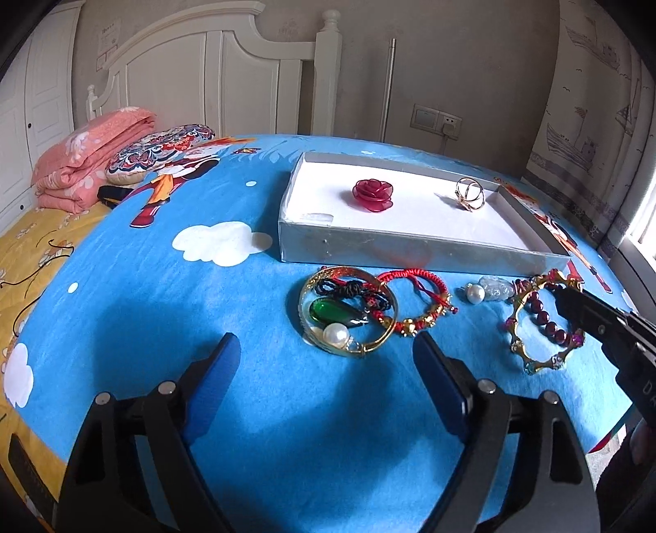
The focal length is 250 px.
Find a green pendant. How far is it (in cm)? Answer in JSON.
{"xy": [326, 311], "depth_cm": 14.3}
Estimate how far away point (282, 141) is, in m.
0.42
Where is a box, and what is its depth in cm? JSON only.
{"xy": [317, 191], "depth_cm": 26.0}
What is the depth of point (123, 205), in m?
0.24
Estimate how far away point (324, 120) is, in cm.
72.8
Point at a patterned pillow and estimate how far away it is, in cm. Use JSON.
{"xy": [144, 156], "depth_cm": 49.0}
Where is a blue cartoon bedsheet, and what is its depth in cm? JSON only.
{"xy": [315, 441], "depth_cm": 9.4}
